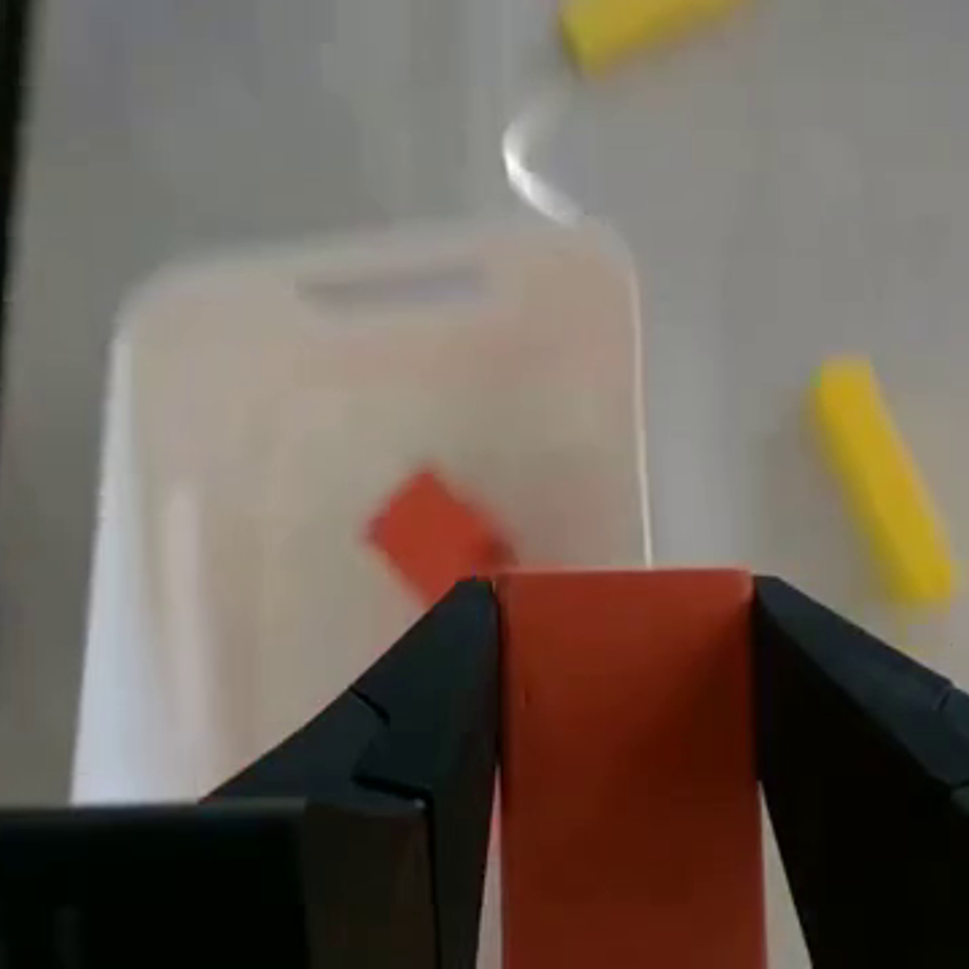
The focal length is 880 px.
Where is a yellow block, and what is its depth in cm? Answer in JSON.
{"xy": [870, 458], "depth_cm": 25.0}
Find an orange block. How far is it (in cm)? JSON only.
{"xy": [631, 795], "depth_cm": 8.9}
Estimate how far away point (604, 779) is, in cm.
8.9
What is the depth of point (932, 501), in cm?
26.6
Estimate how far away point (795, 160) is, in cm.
30.3
